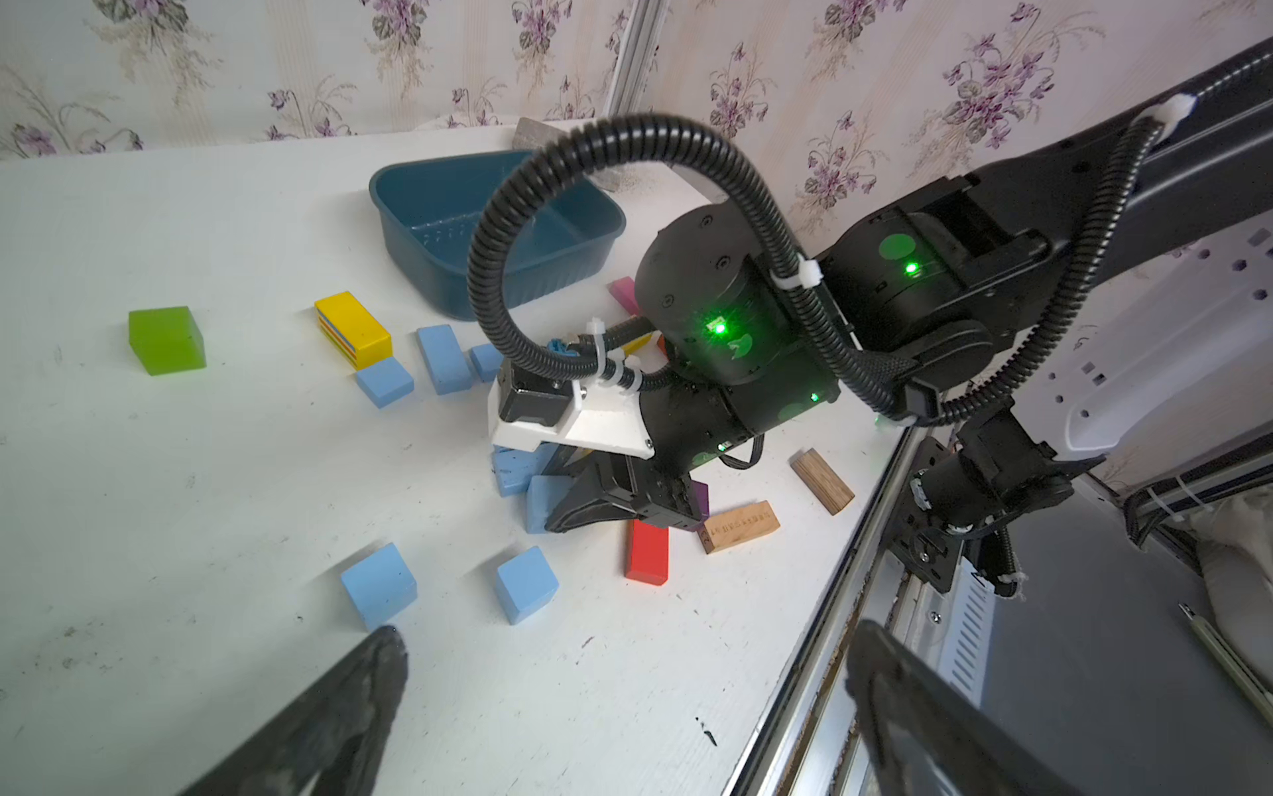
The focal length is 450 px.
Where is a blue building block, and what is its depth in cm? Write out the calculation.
Position in the image: (378, 582)
Edges: (365, 559), (396, 613)
Size in pixels = sqrt((396 - 365)^2 + (613 - 559)^2) = 62 px
True size ≈ 3.5 cm
Depth = focal length * true size / size in pixels = 450 * 3.5 / 62 = 25.4 cm
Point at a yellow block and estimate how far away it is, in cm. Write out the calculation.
Position in the image: (347, 322)
Edges: (326, 297), (380, 361)
Size in pixels = sqrt((380 - 326)^2 + (361 - 297)^2) = 84 px
True size ≈ 6.3 cm
Depth = focal length * true size / size in pixels = 450 * 6.3 / 84 = 33.8 cm
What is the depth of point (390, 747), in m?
0.238
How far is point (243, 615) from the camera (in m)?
0.250
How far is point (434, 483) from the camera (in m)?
0.329
